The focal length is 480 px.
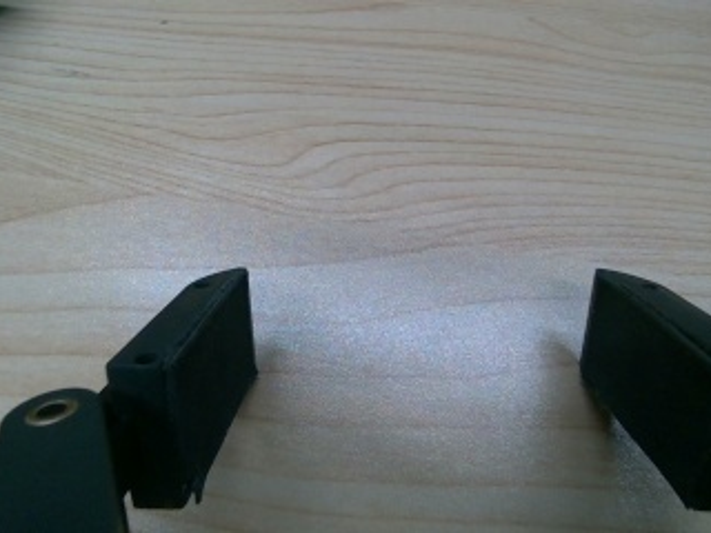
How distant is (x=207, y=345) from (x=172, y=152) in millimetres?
82

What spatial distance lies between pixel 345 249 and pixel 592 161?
0.237 ft

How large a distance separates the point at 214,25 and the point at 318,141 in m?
0.066

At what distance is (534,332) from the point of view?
4.14 inches

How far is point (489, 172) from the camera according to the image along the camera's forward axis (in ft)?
0.420

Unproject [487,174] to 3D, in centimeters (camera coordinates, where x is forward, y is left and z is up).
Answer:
(12.8, -3.5, 2.5)

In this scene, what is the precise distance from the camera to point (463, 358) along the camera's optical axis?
0.338ft

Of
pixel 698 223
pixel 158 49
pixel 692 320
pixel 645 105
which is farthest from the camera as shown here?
pixel 158 49

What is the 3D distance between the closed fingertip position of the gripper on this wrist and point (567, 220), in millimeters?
45

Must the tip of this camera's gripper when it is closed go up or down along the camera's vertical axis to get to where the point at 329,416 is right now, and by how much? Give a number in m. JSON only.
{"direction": "down", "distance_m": 0.022}

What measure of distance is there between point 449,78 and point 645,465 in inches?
4.51

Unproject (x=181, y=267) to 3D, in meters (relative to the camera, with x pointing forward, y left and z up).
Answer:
(0.117, 0.042, 0.000)

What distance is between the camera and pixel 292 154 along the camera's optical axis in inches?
5.27

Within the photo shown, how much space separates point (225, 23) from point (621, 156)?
133 millimetres

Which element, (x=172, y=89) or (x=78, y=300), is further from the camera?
(x=172, y=89)

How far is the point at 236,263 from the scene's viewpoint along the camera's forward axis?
117mm

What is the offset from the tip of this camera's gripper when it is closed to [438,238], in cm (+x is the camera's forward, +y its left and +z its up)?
(0.6, -0.7, 1.5)

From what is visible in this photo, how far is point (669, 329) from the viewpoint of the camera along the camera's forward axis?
0.067 meters

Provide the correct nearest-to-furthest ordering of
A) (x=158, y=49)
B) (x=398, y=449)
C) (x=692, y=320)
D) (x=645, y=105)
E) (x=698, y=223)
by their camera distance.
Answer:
(x=692, y=320) → (x=398, y=449) → (x=698, y=223) → (x=645, y=105) → (x=158, y=49)

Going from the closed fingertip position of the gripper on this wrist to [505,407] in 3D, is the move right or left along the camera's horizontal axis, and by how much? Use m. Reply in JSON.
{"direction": "right", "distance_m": 0.017}

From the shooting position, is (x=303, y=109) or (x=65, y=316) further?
(x=303, y=109)

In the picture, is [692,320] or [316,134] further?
[316,134]

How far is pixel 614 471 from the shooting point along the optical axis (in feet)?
0.297

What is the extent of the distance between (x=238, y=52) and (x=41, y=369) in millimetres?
109

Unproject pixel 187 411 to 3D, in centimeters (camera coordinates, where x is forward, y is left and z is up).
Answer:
(6.7, 2.3, -2.0)

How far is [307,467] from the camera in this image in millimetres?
94

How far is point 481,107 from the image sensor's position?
14.0cm
